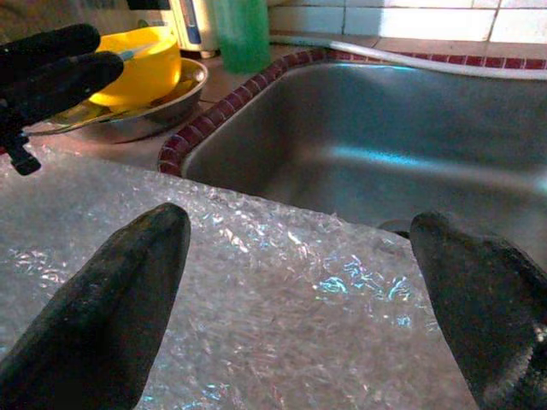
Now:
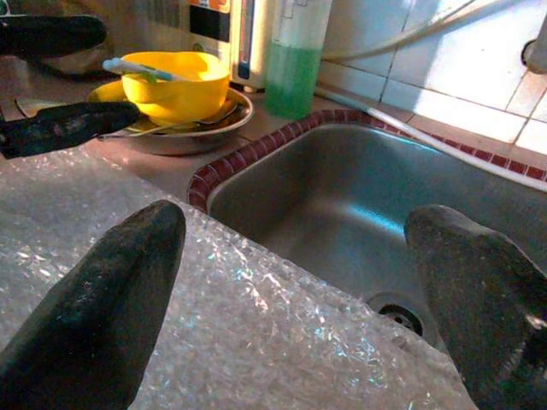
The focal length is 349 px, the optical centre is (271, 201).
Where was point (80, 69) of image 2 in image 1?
hidden
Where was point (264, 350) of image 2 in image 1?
[244, 282]
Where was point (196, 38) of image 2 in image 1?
[137, 15]
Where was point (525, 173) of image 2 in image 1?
[503, 66]
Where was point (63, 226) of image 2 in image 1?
[36, 220]
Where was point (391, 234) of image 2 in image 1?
[386, 165]
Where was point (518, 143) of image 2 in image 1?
[492, 39]
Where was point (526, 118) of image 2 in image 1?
[495, 9]
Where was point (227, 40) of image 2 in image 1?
[169, 7]
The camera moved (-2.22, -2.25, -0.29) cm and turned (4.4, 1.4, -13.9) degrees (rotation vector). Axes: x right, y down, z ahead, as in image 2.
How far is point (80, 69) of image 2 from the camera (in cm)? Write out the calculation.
In image 1: hidden, so can't triangulate
Depth ~ 41.9 cm
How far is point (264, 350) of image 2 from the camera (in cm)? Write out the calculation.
In image 1: (244, 282)
Lens distortion: small
With the camera's turn undone = (244, 282) rotated by (-4.4, -1.4, 13.9) degrees = (212, 301)
Shift in x = 212 - 264 = -52 px
Pixels from centre = 212 - 271 = -59 px
Depth = (focal length * move right - pixels from centre * move ahead) / shift = (349 * (-2.22) - (-59) * (-0.29)) / (-52) = (-774.78 - 17.11) / (-52) = -791.89 / (-52) = 15.2 cm
